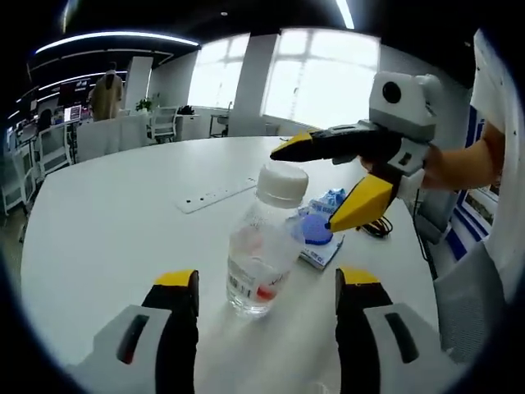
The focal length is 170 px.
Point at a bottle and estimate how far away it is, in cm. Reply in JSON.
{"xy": [267, 241], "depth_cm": 11.2}
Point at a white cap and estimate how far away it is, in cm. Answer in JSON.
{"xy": [283, 182], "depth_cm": 9.9}
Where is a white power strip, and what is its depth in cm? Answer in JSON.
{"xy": [189, 204], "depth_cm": 34.9}
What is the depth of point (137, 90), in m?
3.468
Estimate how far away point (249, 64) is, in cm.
251.5
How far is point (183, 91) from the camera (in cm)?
369.4
